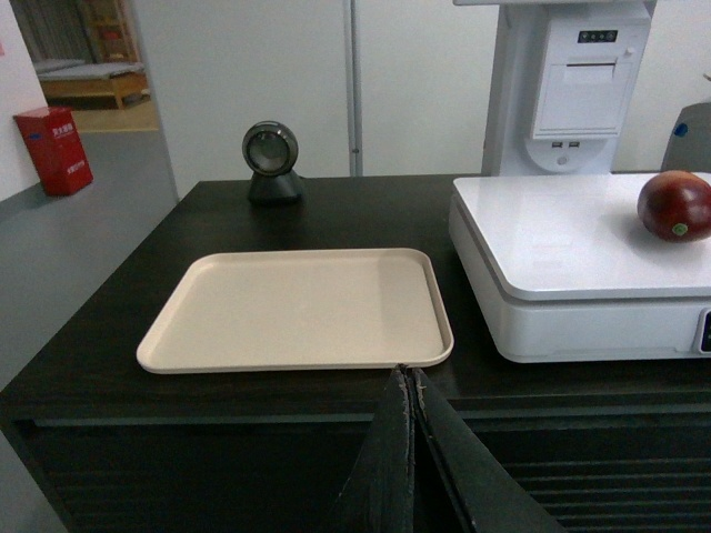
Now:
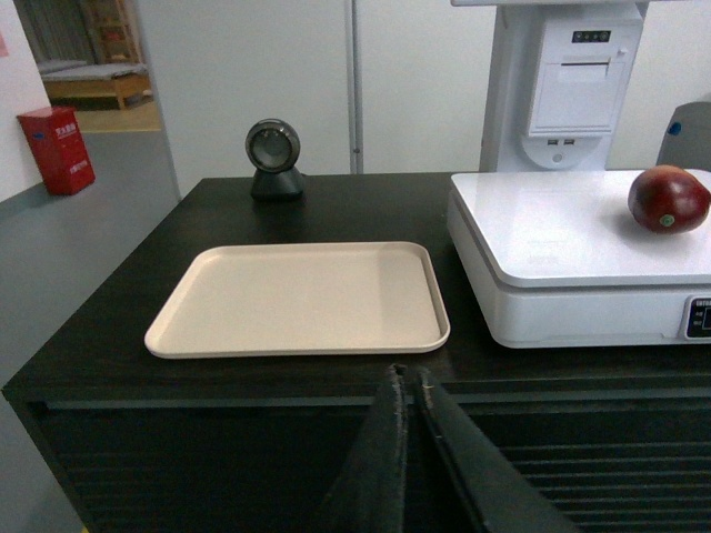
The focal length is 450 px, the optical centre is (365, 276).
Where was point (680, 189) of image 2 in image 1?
[693, 196]
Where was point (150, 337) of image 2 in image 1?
[142, 351]
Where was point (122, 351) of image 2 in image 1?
[114, 365]
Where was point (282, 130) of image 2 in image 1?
[280, 133]
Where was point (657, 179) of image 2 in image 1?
[668, 186]
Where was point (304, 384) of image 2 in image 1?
[302, 401]
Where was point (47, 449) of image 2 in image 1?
[36, 467]
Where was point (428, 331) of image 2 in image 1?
[431, 344]
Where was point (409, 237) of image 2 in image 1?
[410, 243]
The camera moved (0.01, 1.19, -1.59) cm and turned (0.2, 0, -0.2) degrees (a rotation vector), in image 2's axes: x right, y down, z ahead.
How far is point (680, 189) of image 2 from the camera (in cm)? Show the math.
In image 1: (693, 196)
Lens distortion: small
Without the rotation = (693, 196) rotated by (-0.2, 0, 0.2) degrees = (693, 199)
Shift in x = 693 − 680 = 13 px
Pixels from centre = 693 − 365 = 328 px
Depth = (focal length × move right − pixels from centre × move ahead) ÷ shift = (450 × 0.01 − 328 × (-1.59)) ÷ 13 = (4.5 − (-521.52)) ÷ 13 = 526.02 ÷ 13 = 40.5 cm
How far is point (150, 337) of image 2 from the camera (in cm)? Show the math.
In image 1: (142, 351)
Lens distortion: small
Without the rotation = (142, 351) rotated by (-0.2, 0, 0.2) degrees = (142, 352)
Shift in y = 352 − 337 = 15 px
Pixels from centre = 352 − 276 = 76 px
Depth = (focal length × move down − pixels from centre × move ahead) ÷ shift = (450 × 1.19 − 76 × (-1.59)) ÷ 15 = (535.5 − (-120.84)) ÷ 15 = 656.34 ÷ 15 = 43.8 cm
